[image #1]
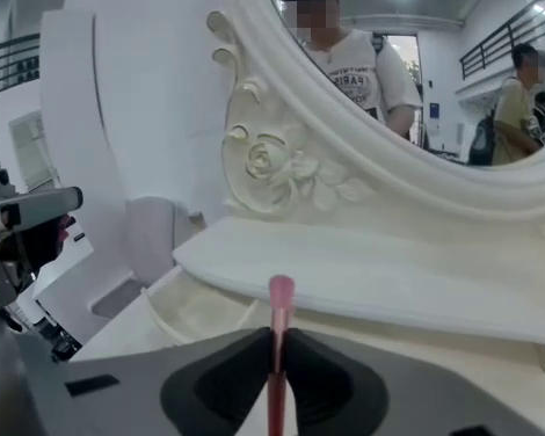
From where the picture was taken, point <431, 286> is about 4.5 in away.
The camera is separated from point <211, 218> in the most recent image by 16.0 in.
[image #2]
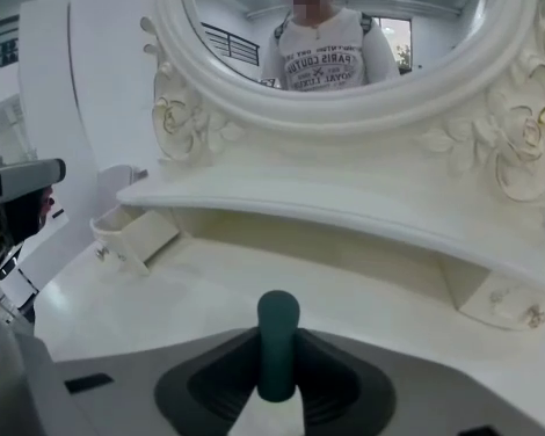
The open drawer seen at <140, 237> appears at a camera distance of 8.5 in.
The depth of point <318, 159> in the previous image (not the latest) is 8.1 in.
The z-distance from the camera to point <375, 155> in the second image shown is 7.5 in.
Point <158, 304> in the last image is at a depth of 6.9 in.
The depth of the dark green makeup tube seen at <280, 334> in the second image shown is 3.5 in.
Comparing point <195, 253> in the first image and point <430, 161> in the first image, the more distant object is point <195, 253> in the first image.
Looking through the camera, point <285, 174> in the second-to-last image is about 8.9 in away.
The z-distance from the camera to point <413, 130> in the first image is 6.0 in.
